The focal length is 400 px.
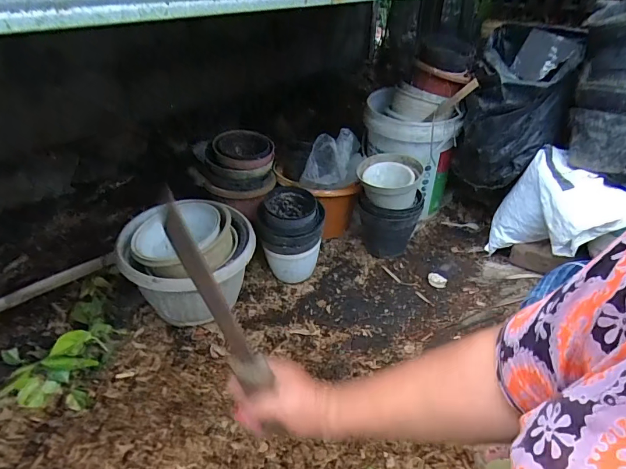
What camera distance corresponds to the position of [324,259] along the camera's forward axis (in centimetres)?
117.2

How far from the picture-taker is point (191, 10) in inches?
15.17

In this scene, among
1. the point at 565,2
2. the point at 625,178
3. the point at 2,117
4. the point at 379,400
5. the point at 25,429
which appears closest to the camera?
the point at 379,400

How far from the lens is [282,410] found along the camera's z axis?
16.95 inches

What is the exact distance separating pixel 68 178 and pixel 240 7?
3.523 feet

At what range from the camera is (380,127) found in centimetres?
112.1

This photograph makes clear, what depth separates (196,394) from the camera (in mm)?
773

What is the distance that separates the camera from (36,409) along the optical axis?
0.773 meters

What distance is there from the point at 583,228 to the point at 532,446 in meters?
0.828

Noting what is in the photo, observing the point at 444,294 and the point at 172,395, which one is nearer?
the point at 172,395

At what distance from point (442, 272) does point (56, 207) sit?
3.753 feet

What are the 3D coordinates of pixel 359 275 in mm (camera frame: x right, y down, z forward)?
(132, 116, 1126)

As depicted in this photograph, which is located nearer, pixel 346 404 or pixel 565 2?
pixel 346 404

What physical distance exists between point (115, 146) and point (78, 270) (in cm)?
45.5

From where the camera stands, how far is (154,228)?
0.934 meters

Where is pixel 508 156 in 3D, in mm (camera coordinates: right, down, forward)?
(526, -209, 1039)

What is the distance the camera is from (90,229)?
121.3cm

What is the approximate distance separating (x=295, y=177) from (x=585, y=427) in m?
1.020

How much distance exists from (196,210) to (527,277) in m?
0.896

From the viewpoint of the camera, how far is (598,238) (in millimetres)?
902

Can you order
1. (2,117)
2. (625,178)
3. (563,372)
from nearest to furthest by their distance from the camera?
(563,372)
(625,178)
(2,117)

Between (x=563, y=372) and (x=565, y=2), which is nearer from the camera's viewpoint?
(x=563, y=372)

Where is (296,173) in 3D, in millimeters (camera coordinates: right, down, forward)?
(-45, -174, 1159)
